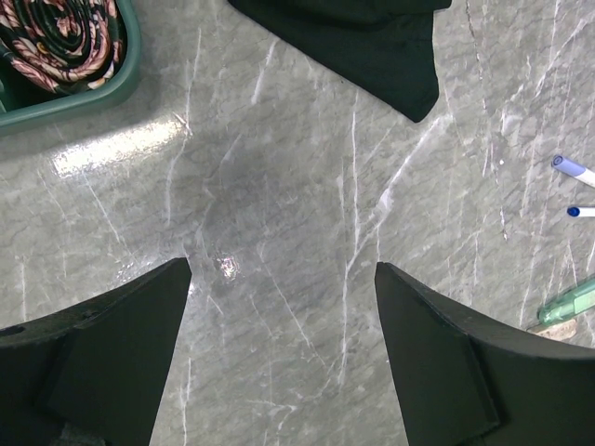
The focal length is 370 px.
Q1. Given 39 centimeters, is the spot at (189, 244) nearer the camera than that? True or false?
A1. True

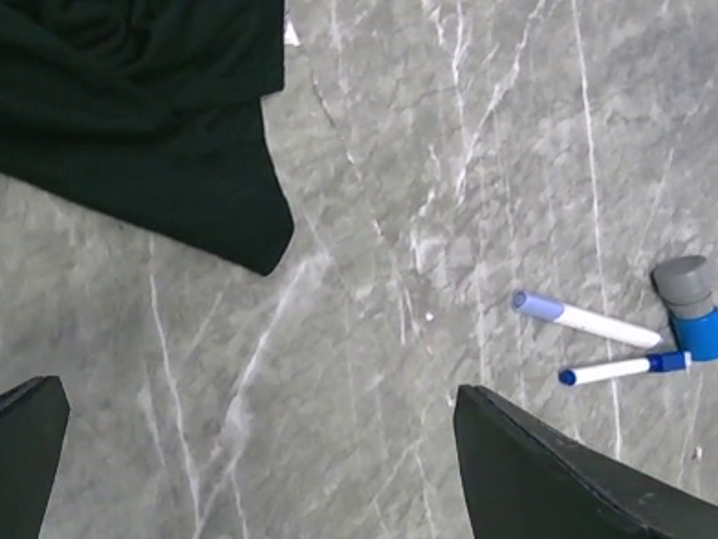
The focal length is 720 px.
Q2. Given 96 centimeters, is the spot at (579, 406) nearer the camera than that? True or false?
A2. True

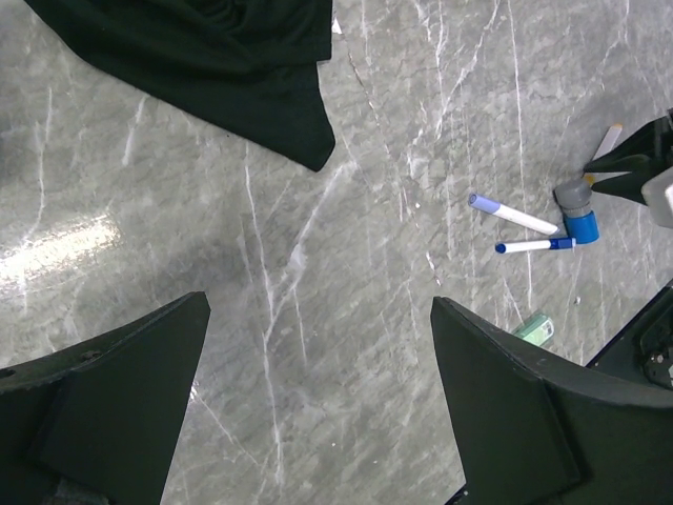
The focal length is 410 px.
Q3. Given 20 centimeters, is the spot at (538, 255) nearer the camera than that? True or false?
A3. False

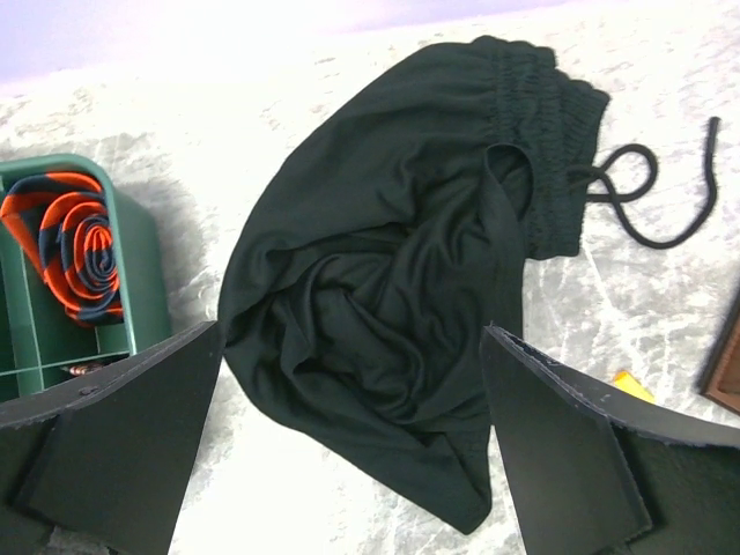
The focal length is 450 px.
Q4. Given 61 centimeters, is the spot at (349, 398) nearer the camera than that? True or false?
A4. True

